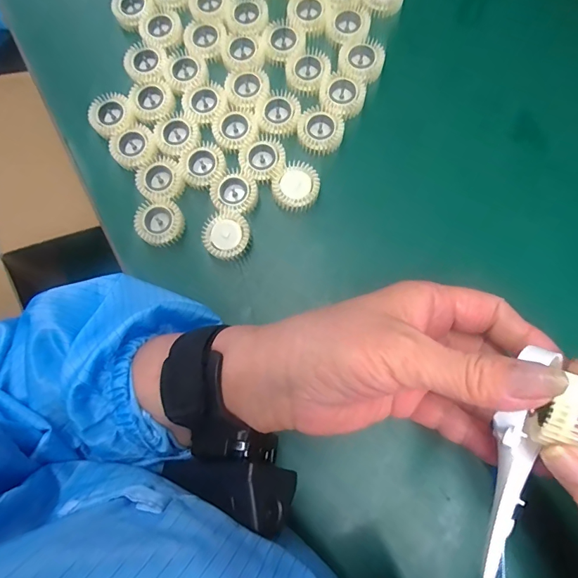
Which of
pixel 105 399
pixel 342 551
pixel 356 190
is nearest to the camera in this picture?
pixel 105 399

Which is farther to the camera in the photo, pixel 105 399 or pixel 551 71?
pixel 551 71

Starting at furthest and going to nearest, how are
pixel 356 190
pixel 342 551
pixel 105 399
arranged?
pixel 356 190, pixel 342 551, pixel 105 399

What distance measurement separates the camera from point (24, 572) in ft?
0.407

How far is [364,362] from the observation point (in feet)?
0.556

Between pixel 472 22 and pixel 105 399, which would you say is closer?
pixel 105 399

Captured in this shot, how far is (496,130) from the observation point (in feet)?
0.969

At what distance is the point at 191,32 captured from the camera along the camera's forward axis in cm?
31.6

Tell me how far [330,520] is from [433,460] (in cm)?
7.2

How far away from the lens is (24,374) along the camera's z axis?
0.210 m

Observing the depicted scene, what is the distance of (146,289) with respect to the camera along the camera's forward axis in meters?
0.254

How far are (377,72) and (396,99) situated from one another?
0.081ft

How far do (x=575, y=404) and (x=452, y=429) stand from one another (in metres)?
0.053

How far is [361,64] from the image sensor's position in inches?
11.85

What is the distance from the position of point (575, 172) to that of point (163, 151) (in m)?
0.286

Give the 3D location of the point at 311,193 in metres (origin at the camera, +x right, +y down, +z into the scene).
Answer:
(0.015, -0.064, 0.278)

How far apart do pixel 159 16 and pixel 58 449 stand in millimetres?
317

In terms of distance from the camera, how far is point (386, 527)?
0.800 ft

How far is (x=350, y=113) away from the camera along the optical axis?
0.294 meters

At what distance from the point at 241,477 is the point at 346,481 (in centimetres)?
9.0

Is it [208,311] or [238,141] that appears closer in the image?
[208,311]

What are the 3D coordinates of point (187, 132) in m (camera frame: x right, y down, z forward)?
(-0.074, -0.114, 0.297)

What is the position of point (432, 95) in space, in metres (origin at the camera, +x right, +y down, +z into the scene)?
(0.104, -0.140, 0.303)
